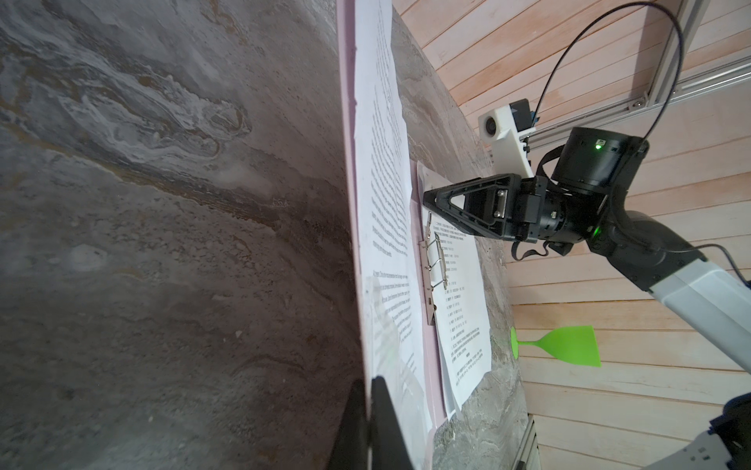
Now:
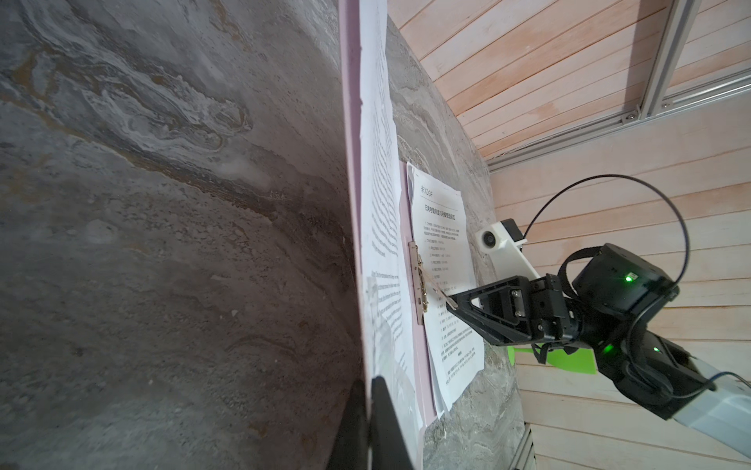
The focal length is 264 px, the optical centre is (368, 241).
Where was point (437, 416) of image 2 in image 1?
[446, 418]
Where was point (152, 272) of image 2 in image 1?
[148, 298]
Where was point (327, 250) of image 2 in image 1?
[333, 257]
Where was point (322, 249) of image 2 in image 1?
[329, 256]
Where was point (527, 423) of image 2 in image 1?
[530, 414]
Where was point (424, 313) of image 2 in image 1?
[434, 313]
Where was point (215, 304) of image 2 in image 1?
[217, 327]
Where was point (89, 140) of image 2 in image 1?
[70, 155]
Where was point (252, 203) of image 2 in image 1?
[254, 212]
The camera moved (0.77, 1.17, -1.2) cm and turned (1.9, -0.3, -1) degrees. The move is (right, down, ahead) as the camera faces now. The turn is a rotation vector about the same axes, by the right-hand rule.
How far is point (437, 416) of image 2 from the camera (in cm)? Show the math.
Match in image 1: (446, 418)
Lens distortion: small, but non-square pixels can throw off triangulation
Estimated depth ≈ 32.4 cm
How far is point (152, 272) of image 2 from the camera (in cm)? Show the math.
Match in image 1: (148, 298)
Lens distortion: small
Without the rotation = (148, 298) rotated by (-1.9, 0.3, 1) degrees = (148, 303)
Shift in y = 303 - 272 = 31 px
Pixels from centre = 303 - 241 = 62 px
Depth = (focal length * move down - pixels from centre * move ahead) / shift = (264 * 1.17 - 62 * (-1.2)) / 31 = (308.88 - (-74.4)) / 31 = 383.28 / 31 = 12.4 cm
